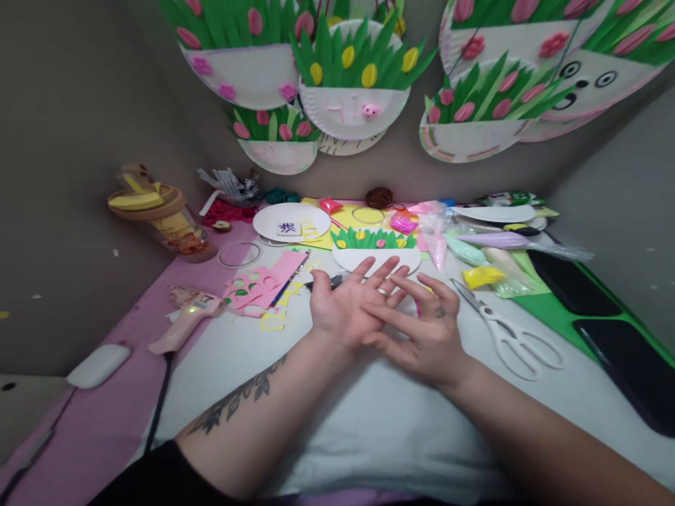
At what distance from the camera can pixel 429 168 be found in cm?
51.0

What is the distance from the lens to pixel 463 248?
439 mm

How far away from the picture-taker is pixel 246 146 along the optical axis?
18.22 inches

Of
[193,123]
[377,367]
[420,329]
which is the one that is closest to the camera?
[420,329]

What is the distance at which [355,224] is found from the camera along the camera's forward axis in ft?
1.65

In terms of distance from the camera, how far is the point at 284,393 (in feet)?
0.69

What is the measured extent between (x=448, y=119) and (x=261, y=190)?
42.5 centimetres

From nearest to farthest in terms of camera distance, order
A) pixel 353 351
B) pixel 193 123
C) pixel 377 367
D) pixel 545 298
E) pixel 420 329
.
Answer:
1. pixel 420 329
2. pixel 353 351
3. pixel 377 367
4. pixel 545 298
5. pixel 193 123

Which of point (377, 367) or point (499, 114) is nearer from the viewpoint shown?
point (377, 367)

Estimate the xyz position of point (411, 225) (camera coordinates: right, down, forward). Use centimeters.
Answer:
(15.5, -7.8, 47.0)

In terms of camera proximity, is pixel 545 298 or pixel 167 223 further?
pixel 545 298

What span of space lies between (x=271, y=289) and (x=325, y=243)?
16.3cm

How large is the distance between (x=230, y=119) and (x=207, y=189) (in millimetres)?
207

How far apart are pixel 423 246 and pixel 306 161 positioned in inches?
13.25

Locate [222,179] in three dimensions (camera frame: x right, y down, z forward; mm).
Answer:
(-243, -208, 464)

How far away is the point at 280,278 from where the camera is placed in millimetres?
384

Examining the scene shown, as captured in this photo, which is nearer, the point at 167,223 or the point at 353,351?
the point at 353,351

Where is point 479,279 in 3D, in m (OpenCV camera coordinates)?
(0.239, 0.060, 0.375)

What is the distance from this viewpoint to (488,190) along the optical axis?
53.2 centimetres

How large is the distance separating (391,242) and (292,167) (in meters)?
0.30

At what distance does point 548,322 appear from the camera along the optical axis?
0.35m

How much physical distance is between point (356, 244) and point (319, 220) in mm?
128

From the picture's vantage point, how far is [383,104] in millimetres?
358
